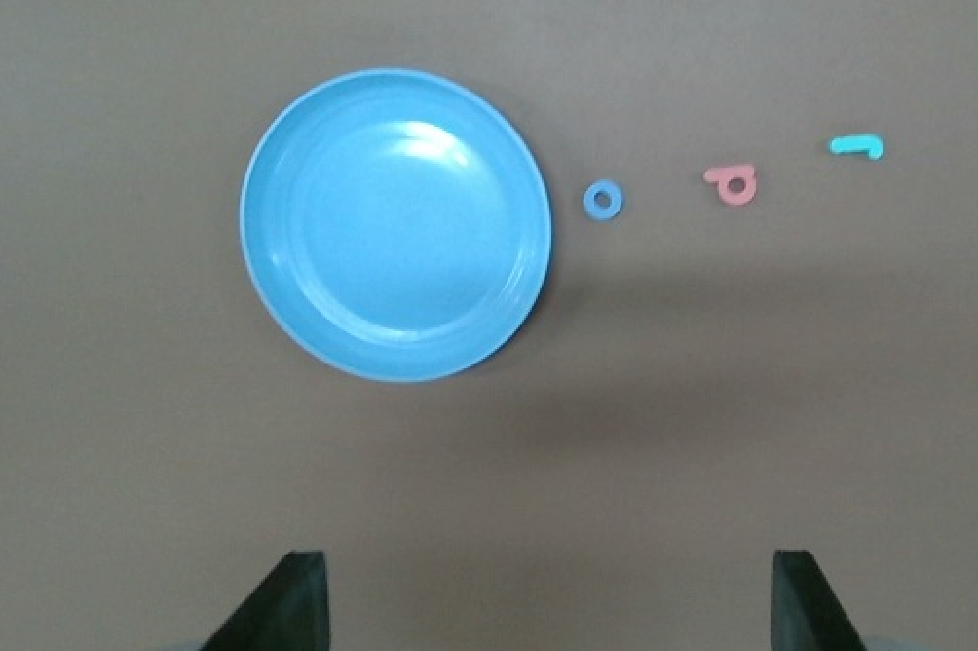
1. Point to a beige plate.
I can't see the beige plate here.
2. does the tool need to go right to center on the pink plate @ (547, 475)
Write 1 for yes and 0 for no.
I'd need a view that shows the pink plate, and this one doesn't.
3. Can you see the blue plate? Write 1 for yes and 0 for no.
1
